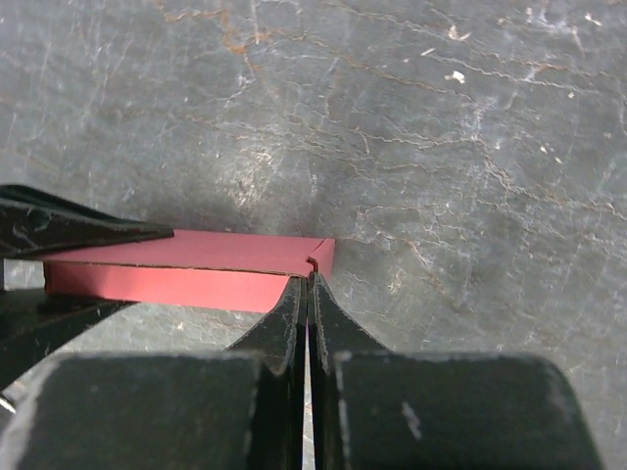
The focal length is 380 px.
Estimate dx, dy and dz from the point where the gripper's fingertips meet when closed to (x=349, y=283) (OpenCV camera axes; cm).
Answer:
(2.5, 1.2, 8.9)

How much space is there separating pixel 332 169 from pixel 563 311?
161 mm

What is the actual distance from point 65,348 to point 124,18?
22.8 cm

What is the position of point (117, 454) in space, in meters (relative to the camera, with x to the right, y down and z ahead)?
(-0.015, 0.017, 0.029)

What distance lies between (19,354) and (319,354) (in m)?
0.129

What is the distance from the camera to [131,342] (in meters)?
0.261

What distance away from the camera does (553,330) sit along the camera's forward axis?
0.737 ft

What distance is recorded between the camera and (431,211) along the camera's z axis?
0.751ft

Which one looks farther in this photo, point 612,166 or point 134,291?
point 612,166

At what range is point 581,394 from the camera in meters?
0.225

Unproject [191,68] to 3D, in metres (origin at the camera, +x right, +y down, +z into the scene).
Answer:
(-0.077, -0.107, 0.242)

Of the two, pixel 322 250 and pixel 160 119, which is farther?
pixel 160 119

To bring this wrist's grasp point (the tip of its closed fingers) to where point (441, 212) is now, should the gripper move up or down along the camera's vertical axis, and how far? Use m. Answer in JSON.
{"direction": "up", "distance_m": 0.032}

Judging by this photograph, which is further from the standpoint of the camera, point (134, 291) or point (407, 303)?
point (407, 303)

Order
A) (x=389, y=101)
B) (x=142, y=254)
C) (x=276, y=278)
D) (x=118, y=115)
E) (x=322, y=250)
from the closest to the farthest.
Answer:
(x=276, y=278) < (x=142, y=254) < (x=322, y=250) < (x=389, y=101) < (x=118, y=115)

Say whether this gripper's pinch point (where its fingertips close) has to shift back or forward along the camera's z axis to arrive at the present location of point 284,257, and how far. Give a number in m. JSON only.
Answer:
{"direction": "forward", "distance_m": 0.030}

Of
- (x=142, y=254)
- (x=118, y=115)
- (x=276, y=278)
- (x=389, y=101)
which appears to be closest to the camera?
(x=276, y=278)

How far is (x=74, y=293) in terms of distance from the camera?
6.94 inches

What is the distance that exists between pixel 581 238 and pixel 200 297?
0.697ft

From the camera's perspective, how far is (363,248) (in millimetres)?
236

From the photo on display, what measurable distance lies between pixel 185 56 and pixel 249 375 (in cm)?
25.5

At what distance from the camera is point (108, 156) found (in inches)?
9.98

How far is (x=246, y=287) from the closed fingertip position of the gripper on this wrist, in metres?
0.027

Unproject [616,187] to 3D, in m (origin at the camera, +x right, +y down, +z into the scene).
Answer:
(0.173, -0.027, 0.215)

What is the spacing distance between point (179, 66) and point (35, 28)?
4.17 inches

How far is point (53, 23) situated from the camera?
252 millimetres

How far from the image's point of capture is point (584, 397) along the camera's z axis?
0.225 m
